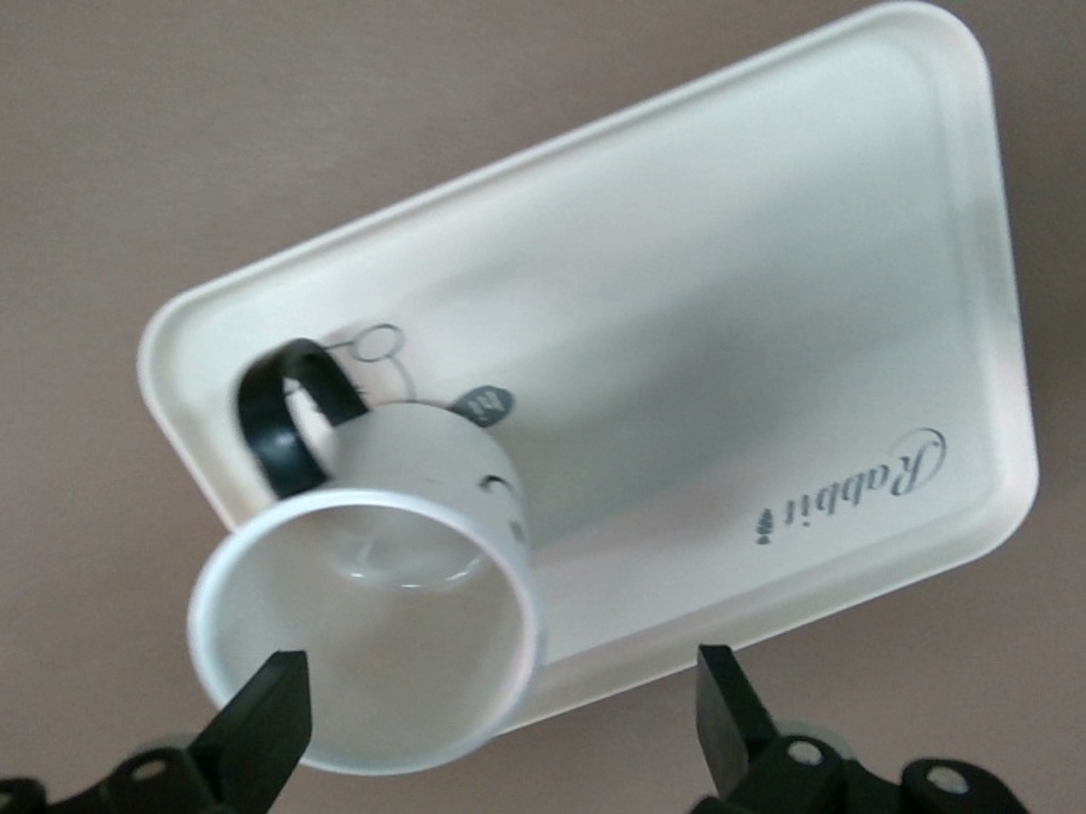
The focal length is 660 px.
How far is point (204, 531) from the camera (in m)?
0.26
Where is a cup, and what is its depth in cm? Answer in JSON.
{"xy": [386, 568], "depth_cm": 27.0}
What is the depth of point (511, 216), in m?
0.23
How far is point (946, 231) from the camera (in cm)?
24.4
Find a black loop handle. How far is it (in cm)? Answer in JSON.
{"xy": [292, 470], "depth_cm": 17.5}
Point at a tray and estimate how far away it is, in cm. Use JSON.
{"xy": [722, 309], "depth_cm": 24.7}
